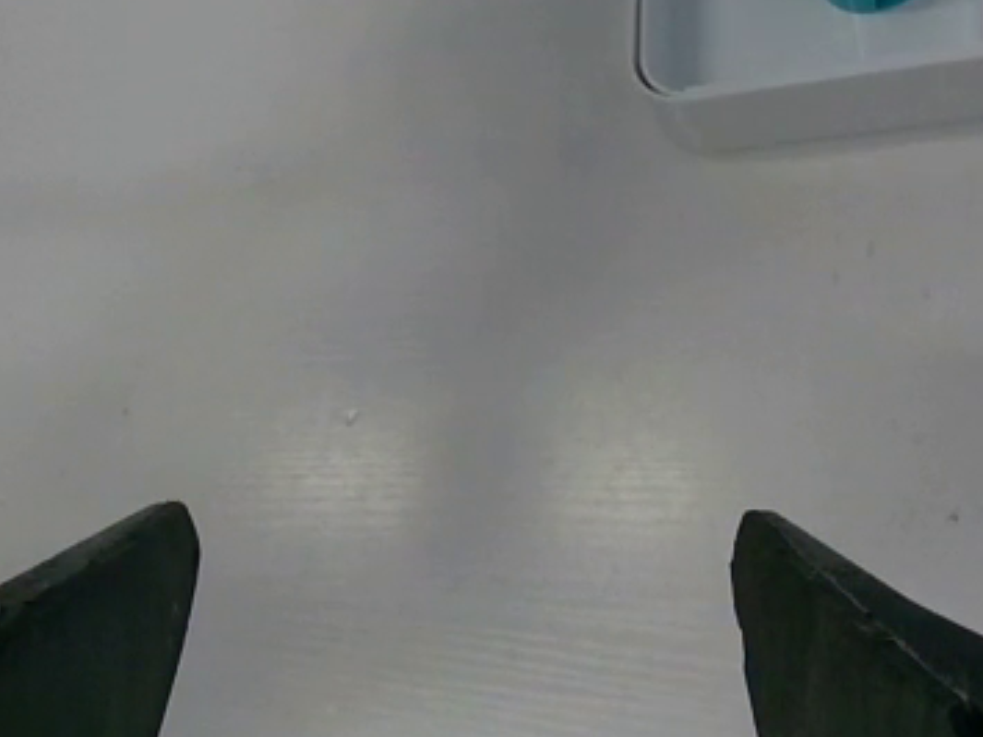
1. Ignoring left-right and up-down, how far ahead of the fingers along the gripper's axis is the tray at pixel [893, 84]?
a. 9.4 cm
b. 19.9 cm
b.
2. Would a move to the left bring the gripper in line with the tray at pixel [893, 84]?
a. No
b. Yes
a.
